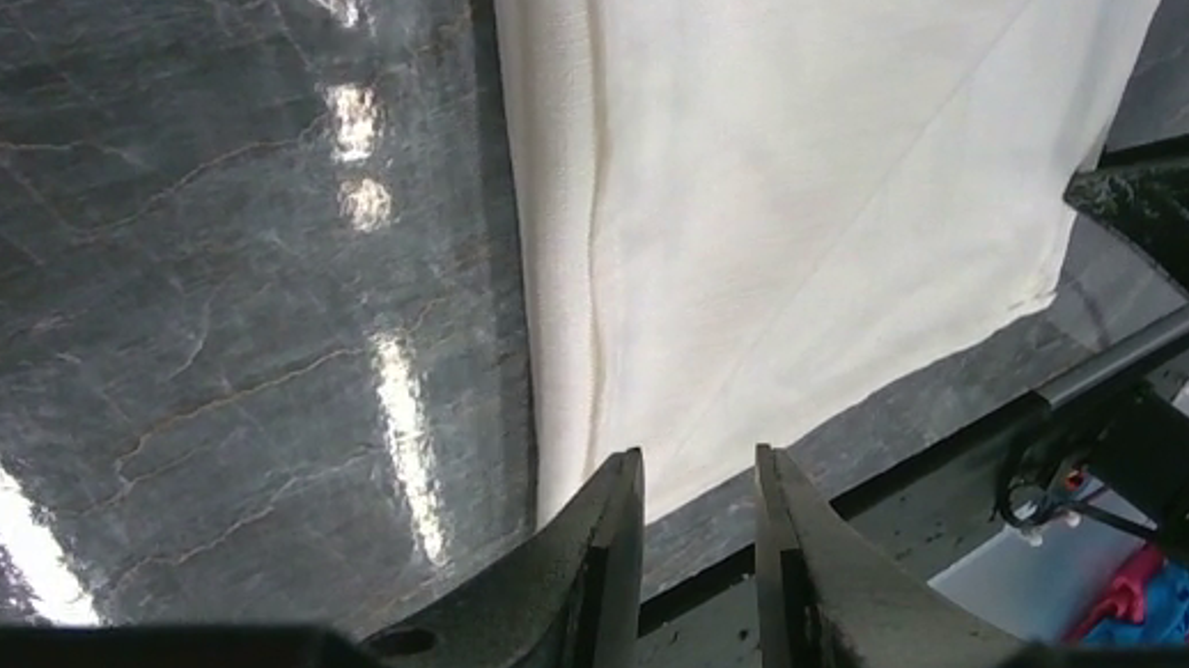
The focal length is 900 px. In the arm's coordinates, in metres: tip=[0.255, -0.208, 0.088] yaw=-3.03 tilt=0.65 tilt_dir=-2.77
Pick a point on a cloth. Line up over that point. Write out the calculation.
Cloth: at (822, 40)
Spot straight below the gripper: (479, 241)
Gap right in the picture ≈ 0.097 m
Gap up in the picture ≈ 0.021 m
Picture right, in the arm's axes = (cos(yaw), sin(yaw)) = (cos(-3.03), sin(-3.03)) = (-0.994, -0.111)
Picture up, in the arm's axes = (-sin(yaw), cos(yaw)) = (0.111, -0.994)
Move = gap right × picture right + gap up × picture up = 0.097 × (-0.994, -0.111) + 0.021 × (0.111, -0.994) = (-0.094, -0.032) m
Target = tip + move = (0.255, -0.208) + (-0.094, -0.032) = (0.161, -0.240) m
Distance to move = √((-0.094)² + (-0.032)²) = 0.099 m
Lined up to begin with (within 0.02 m)? 0.099 ≥ 0.02, so no
